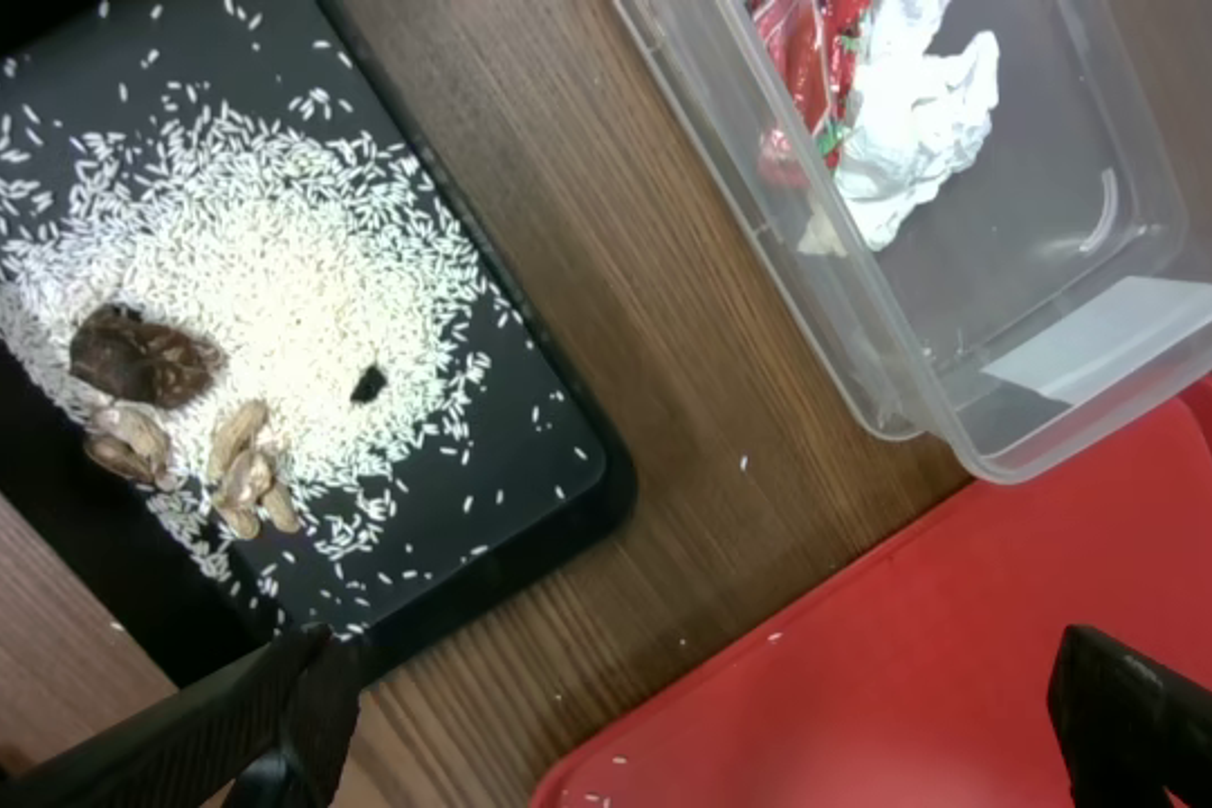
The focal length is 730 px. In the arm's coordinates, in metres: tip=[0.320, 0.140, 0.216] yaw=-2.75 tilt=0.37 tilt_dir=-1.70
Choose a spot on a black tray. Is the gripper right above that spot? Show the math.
Black tray: pixel (196, 627)
Where the gripper would land: (604, 411)
Gap right in the image ~ -0.167 m
Gap up in the image ~ -0.087 m
Image right, in the arm's axes = (cos(yaw), sin(yaw)) = (cos(-2.75), sin(-2.75)) = (-0.924, -0.382)
Image up, in the arm's axes = (-sin(yaw), cos(yaw)) = (0.382, -0.924)
Move = gap right * image right + gap up * image up = -0.167 * (-0.924, -0.382) + (-0.087) * (0.382, -0.924) = (0.121, 0.144) m
Goal = tip + move = (0.320, 0.140) + (0.121, 0.144) = (0.441, 0.284) m
Length of the move = sqrt(0.121**2 + 0.144**2) = 0.188 m
Lined up (within 0.02 m)? 0.188 >= 0.02, so no
